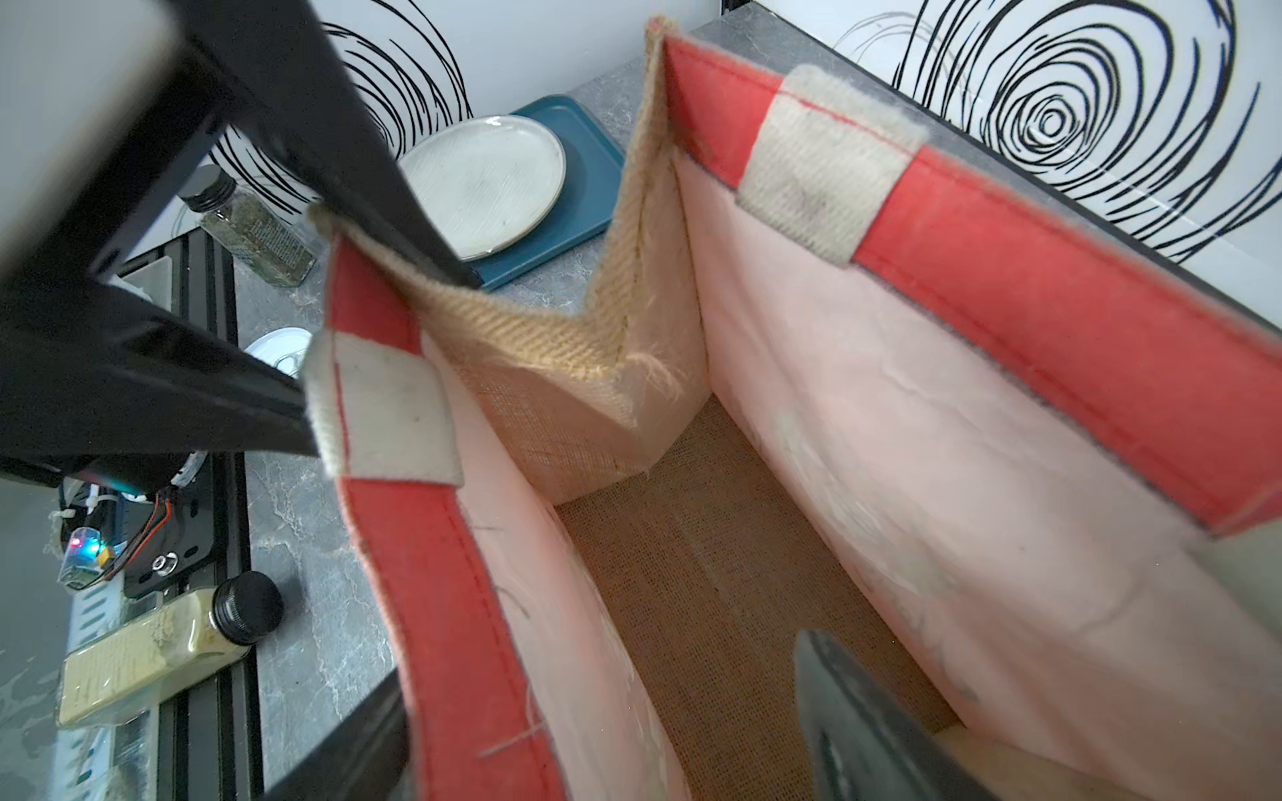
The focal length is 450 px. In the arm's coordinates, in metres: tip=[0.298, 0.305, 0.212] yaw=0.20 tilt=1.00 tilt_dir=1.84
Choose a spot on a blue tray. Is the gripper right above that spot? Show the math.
Blue tray: pixel (581, 215)
Spot straight below the gripper: (663, 671)
Gap right in the image ~ -0.071 m
Gap up in the image ~ 0.368 m
Image right, in the arm's axes = (cos(yaw), sin(yaw)) = (cos(0.20), sin(0.20)) = (0.980, 0.199)
Image up, in the arm's axes = (-sin(yaw), cos(yaw)) = (-0.199, 0.980)
Move = gap right * image right + gap up * image up = -0.071 * (0.980, 0.199) + 0.368 * (-0.199, 0.980) = (-0.143, 0.347) m
New position = tip + move = (0.298, 0.305) + (-0.143, 0.347) = (0.155, 0.652) m
Distance to move = sqrt((-0.143)**2 + 0.347**2) = 0.375 m
Lined up (within 0.02 m)? 0.375 >= 0.02, so no
